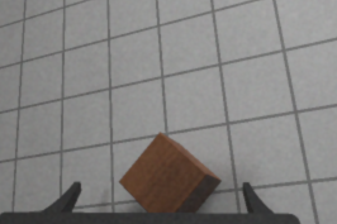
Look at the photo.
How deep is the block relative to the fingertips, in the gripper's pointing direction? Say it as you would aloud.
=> one centimetre
